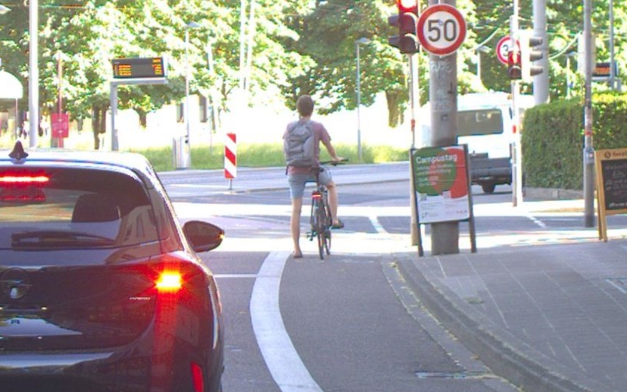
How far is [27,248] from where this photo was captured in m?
9.95

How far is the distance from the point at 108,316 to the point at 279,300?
13.3 m

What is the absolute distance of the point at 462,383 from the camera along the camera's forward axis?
16.8 metres

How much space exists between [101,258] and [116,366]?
43 cm

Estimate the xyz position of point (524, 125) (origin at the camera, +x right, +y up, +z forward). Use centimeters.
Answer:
(462, 153, 5741)

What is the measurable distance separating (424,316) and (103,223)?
11709 mm

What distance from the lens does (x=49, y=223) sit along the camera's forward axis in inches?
399

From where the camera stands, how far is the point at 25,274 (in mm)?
9863

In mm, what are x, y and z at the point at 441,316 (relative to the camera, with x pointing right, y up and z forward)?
(1062, -995, 21714)

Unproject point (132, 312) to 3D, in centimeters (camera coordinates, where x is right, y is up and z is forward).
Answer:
(-69, -44, 987)

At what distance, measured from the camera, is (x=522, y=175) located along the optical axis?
188ft

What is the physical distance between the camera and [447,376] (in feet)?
56.2

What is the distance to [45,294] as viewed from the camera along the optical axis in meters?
9.94

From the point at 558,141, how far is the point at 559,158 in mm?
344

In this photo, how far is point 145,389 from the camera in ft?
32.4

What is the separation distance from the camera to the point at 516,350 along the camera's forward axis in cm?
1749
